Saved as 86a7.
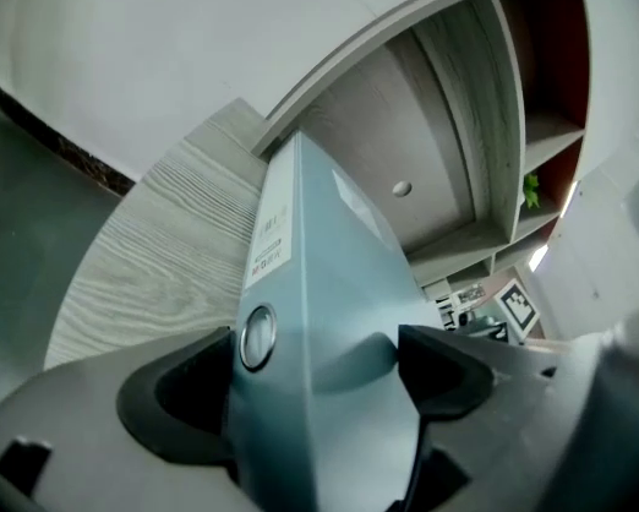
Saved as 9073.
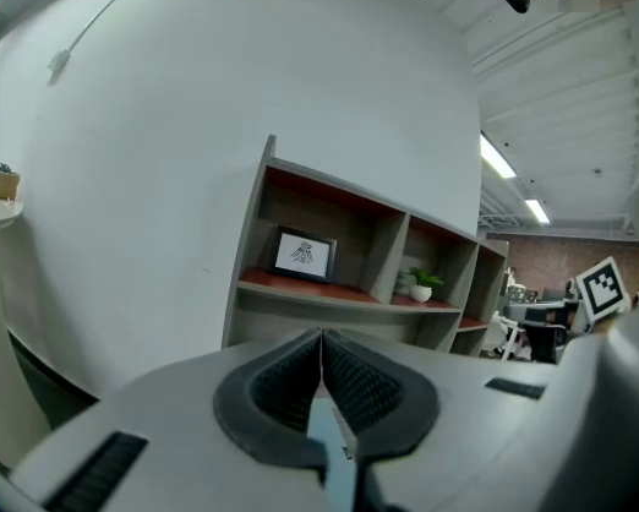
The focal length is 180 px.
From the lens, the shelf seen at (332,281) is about 49cm away.
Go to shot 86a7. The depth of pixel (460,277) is 70cm.
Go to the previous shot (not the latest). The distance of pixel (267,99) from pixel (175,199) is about 26cm.
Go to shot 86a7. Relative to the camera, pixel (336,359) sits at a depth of 7cm.
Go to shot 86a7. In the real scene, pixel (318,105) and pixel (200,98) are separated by 21cm, point to point.
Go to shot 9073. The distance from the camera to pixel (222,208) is 41cm.
